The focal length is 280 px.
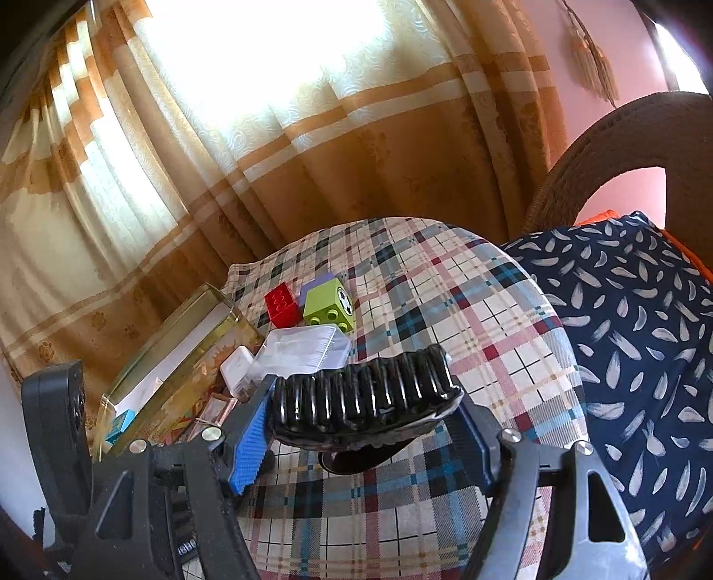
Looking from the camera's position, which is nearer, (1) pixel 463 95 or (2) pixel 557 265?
(2) pixel 557 265

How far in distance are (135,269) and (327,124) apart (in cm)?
118.9

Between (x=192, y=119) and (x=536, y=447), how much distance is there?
79.5 cm

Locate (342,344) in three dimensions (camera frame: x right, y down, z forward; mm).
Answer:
(-13, 27, 201)

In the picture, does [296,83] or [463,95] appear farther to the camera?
[296,83]

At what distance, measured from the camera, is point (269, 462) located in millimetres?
161

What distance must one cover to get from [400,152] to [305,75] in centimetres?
26.7

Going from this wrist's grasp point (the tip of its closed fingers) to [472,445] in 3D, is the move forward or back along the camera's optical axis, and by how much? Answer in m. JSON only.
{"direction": "back", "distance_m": 0.057}

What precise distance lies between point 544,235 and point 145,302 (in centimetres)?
151.0

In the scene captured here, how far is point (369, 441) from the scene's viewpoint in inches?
3.48

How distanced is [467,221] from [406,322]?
0.420 metres

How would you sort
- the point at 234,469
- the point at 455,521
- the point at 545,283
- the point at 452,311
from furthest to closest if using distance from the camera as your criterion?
the point at 545,283
the point at 452,311
the point at 455,521
the point at 234,469

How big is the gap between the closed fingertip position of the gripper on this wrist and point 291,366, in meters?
0.082

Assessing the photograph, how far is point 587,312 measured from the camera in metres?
0.185

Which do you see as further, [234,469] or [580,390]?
[580,390]

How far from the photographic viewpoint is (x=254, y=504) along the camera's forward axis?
0.138m

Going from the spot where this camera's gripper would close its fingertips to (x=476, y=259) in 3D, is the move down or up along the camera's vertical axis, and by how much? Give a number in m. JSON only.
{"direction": "up", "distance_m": 0.075}

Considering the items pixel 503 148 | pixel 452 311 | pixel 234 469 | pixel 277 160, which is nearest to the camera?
pixel 234 469

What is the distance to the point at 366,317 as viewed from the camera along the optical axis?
226 millimetres

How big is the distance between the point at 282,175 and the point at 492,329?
22.77 inches

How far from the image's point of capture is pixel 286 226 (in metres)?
0.629

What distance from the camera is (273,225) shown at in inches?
25.92

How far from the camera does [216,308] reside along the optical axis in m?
0.393

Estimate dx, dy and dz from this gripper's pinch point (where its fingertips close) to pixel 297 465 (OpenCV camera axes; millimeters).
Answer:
(-40, 63, 22)

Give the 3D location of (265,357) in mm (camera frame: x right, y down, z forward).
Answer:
(-77, 41, 215)

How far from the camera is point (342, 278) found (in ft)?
0.940

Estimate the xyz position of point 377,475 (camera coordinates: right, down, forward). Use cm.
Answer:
(0.9, 8.7, 12.3)
